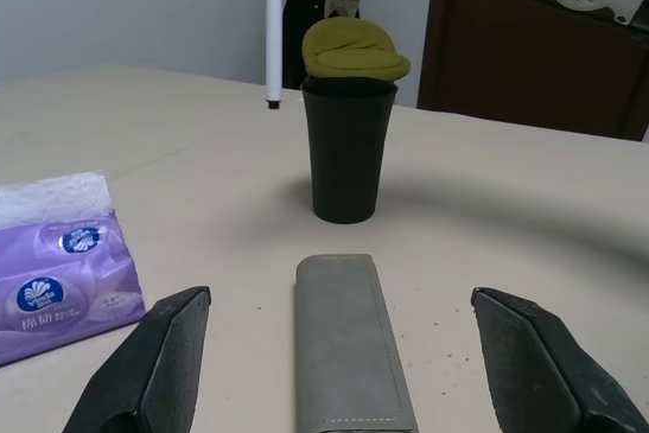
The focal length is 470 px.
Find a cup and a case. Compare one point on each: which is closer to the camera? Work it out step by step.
Cup: pixel (347, 150), depth ≈ 38.9 cm
Case: pixel (347, 351), depth ≈ 25.9 cm
Depths: 25.9 < 38.9
Closer to the camera: case
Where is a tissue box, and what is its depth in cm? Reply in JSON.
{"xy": [29, 286], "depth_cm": 26.9}
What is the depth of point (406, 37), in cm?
213.5
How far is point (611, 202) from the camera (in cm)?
46.9
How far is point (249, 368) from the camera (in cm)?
28.5
